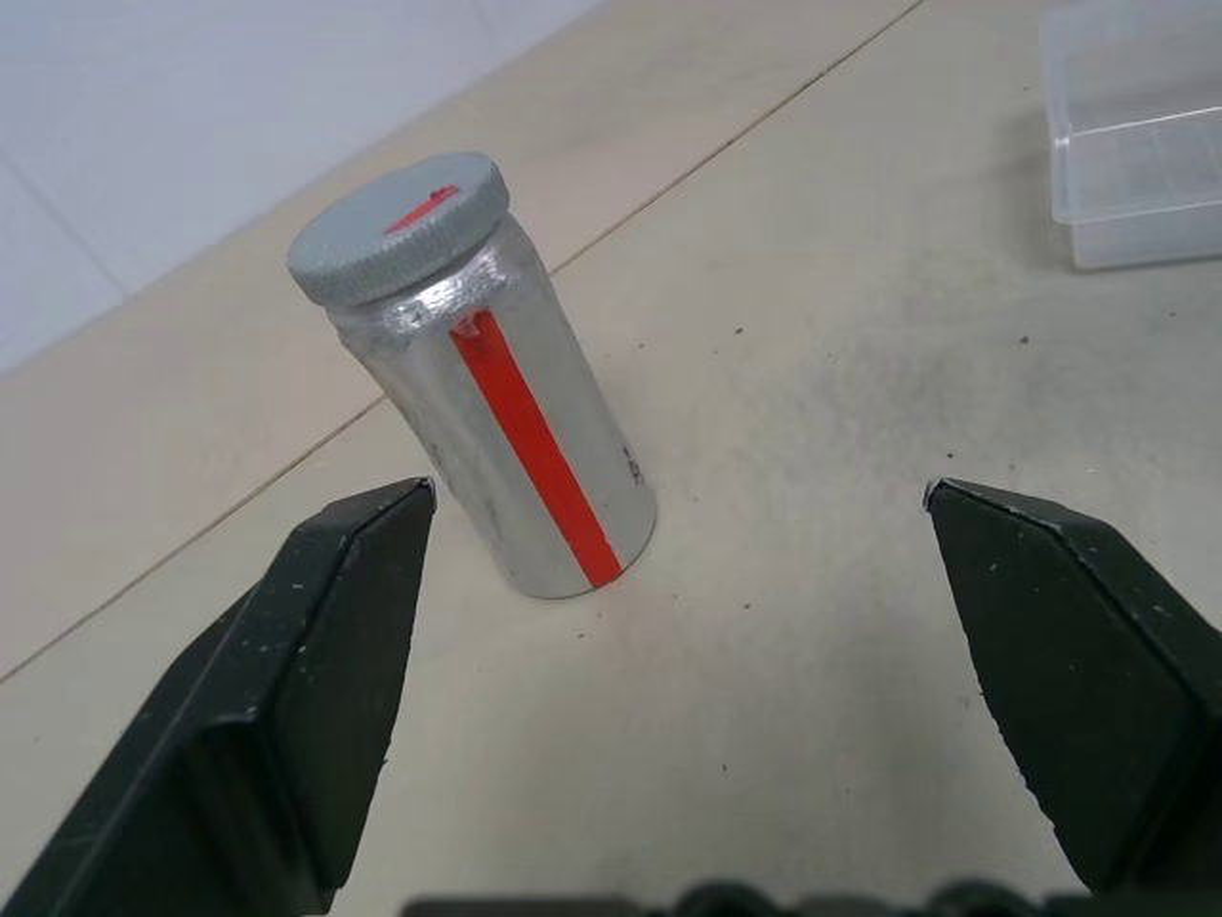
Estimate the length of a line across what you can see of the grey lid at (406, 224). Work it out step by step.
True span ≈ 4.3 cm
Opposite edges: (296, 280), (501, 178)
Apparent span = √((501 − 296)² + (280 − 178)²) = 229 px
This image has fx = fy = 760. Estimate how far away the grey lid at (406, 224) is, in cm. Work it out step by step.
Distance = focal length × true span ÷ apparent span = 760 × 4.3 ÷ 229 = 14.3 cm
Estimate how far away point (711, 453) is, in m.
0.220
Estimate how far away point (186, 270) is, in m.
0.558
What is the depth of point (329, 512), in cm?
8.3
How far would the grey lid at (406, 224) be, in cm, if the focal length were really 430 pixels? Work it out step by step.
Distance = focal length × true span ÷ apparent span = 430 × 4.3 ÷ 229 = 8.1 cm
